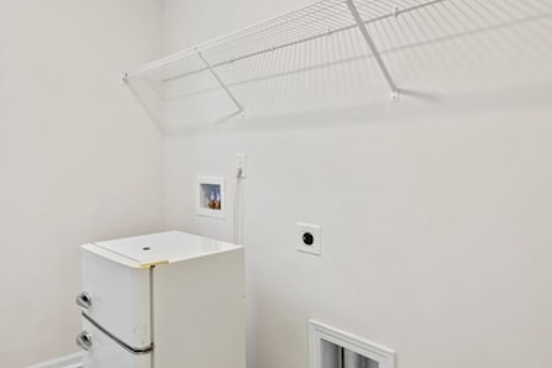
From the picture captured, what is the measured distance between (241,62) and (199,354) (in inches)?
56.0

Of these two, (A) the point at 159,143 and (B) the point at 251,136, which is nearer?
(B) the point at 251,136

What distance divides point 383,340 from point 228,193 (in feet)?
3.37

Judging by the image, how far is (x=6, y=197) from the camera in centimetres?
193

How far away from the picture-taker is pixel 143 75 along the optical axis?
2.46m

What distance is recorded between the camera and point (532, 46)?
1.29 metres

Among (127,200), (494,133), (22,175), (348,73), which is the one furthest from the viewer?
(127,200)

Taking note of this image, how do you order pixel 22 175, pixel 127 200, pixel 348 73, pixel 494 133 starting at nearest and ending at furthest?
pixel 494 133
pixel 348 73
pixel 22 175
pixel 127 200

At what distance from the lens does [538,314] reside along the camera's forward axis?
1310 mm

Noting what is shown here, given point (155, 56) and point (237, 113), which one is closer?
point (237, 113)

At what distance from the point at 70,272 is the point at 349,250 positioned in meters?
1.62

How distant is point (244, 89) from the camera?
81.6 inches

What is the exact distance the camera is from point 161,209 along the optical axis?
266cm

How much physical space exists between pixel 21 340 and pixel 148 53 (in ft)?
6.31

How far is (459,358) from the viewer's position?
1.45 metres

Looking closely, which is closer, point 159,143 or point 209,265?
point 209,265

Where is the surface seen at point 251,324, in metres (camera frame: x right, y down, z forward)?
(-0.15, 0.73, 2.10)

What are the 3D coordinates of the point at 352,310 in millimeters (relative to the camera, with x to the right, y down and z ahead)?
(288, 508, 1701)

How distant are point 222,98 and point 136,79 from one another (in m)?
0.71

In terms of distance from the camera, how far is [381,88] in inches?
62.5

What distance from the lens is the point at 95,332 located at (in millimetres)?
1487

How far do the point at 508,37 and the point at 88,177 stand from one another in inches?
82.6

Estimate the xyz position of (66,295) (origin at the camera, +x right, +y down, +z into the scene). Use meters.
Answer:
(-1.26, 0.67, 2.20)
